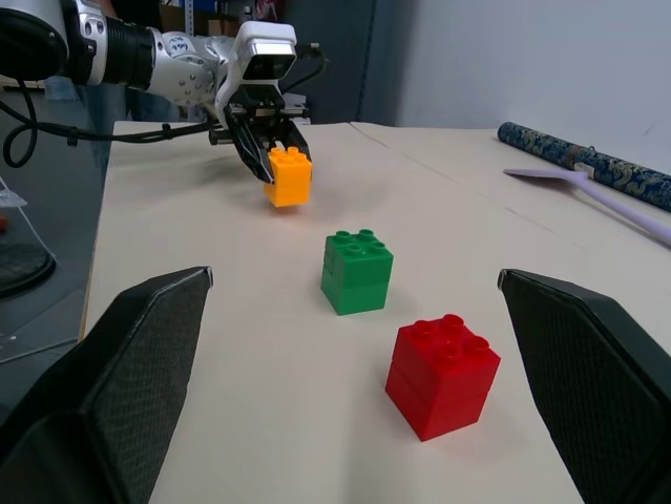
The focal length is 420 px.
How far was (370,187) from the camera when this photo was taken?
0.457 metres

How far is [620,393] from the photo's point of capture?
62 mm

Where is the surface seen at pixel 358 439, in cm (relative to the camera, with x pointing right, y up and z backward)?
(1.0, -7.7, -17.1)

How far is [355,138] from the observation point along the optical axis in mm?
675

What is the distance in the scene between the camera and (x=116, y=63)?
362 millimetres

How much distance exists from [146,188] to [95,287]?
166 millimetres

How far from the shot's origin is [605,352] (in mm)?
66

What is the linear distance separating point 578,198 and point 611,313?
0.512 m

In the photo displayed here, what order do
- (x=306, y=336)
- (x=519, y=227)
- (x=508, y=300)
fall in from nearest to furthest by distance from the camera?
(x=508, y=300) → (x=306, y=336) → (x=519, y=227)

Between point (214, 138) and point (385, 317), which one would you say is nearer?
point (385, 317)

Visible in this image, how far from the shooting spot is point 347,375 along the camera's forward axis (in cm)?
20.3

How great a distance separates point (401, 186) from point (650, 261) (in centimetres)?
24.4

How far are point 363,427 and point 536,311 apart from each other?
11.4cm

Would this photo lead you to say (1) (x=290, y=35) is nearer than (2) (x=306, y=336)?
No

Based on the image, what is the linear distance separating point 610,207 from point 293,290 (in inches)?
15.78

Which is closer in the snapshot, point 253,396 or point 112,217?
point 253,396

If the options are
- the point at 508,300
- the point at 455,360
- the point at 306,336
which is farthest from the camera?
the point at 306,336

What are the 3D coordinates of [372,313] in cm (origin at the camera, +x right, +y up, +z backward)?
(2.2, -3.7, -25.2)

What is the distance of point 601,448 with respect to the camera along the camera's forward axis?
6.6 cm

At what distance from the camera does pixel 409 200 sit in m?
0.436

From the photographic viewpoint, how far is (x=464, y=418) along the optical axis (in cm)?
17.8

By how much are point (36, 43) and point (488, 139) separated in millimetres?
720

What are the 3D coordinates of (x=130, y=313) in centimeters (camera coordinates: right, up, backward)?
(-3.4, -1.0, -6.9)
